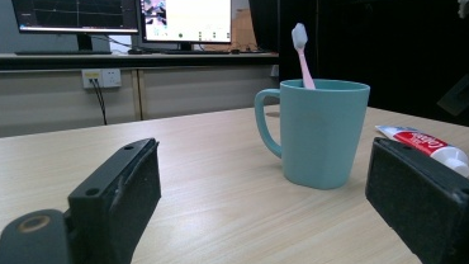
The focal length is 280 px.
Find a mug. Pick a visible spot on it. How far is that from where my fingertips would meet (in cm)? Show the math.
Where the fingertips would meet: pixel (259, 154), depth ≈ 11.4 cm
Mug: pixel (318, 132), depth ≈ 25.5 cm
Forward = object depth − fingertip depth = 25.5 − 11.4 = 14.1 cm
Right of the fingertips ≈ 6.7 cm
Down from the fingertips ≈ -1.1 cm
Straight-line distance = √(forward² + right² + down²) = √(14.1² + 6.7² + (-1.1)²) = 15.6 cm
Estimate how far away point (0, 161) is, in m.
0.34
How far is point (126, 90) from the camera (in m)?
1.41
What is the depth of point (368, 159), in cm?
35.4
